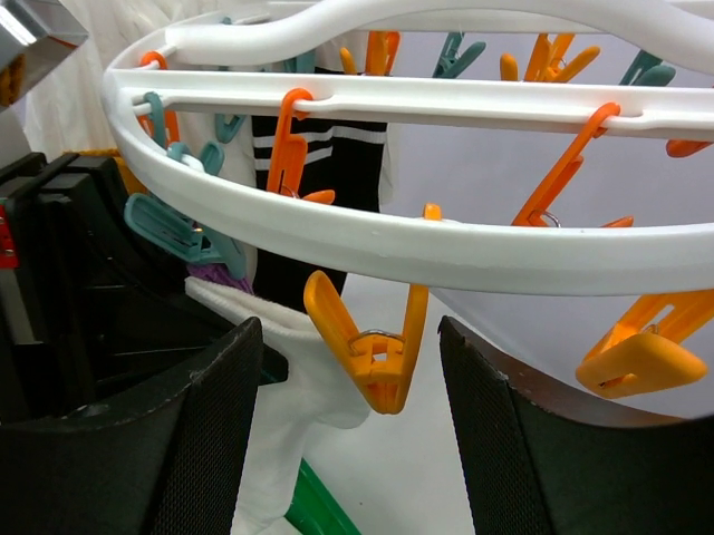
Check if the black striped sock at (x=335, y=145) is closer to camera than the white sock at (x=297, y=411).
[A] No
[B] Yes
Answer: [A] No
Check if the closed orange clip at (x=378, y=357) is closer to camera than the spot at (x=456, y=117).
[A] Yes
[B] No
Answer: [A] Yes
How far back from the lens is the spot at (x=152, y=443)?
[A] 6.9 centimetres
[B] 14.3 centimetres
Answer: [A] 6.9 centimetres
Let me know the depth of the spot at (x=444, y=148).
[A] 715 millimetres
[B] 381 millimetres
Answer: [A] 715 millimetres
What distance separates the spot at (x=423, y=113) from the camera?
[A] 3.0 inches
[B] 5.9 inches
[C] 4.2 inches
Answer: [B] 5.9 inches
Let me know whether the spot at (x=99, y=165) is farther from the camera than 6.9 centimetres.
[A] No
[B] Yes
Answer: [B] Yes
